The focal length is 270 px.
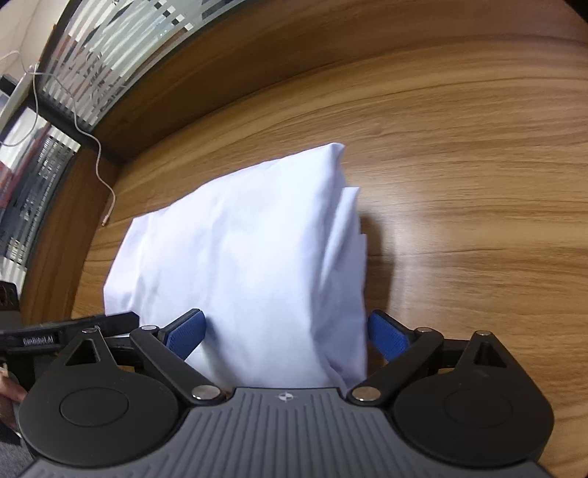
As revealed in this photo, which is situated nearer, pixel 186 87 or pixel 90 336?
pixel 90 336

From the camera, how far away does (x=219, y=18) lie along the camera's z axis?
0.27 metres

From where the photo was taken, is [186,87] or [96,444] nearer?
[96,444]

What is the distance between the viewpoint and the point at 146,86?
1.269 feet

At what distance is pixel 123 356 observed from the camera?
0.07 metres

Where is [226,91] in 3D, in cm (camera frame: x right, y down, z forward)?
(-10.1, -26.5, 39.8)

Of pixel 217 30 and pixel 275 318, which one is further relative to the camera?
pixel 217 30

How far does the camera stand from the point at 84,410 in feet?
0.12

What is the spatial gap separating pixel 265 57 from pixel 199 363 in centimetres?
39.8

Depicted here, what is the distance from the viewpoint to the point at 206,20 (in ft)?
0.92

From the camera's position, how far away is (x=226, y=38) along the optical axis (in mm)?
304

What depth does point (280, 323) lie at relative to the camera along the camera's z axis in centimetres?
11.6

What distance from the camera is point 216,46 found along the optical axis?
0.32 meters

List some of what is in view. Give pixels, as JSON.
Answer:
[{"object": "striped glass partition", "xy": [103, 52]}]

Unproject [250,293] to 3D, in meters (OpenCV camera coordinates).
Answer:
(-0.017, 0.021, 0.129)

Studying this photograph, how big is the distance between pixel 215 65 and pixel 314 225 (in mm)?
379

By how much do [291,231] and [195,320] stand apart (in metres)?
0.06

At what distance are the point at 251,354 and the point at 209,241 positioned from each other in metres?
0.07
